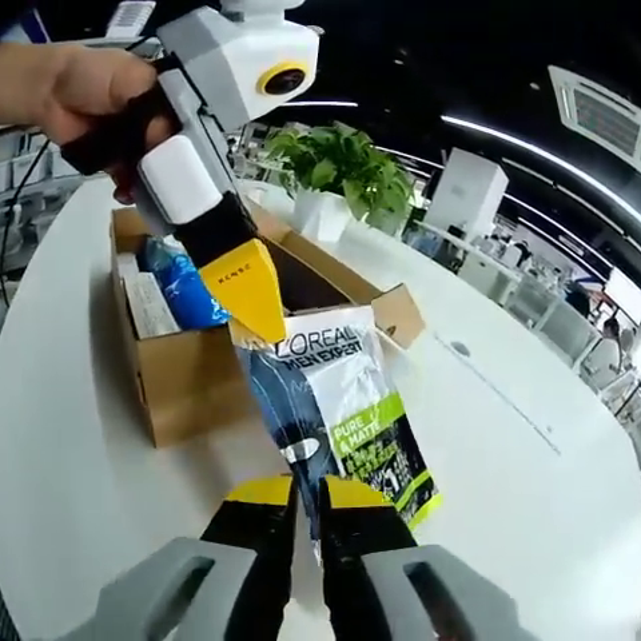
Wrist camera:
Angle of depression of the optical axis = 29 deg
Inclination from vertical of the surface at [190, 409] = 1 deg
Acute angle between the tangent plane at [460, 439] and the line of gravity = 90 deg
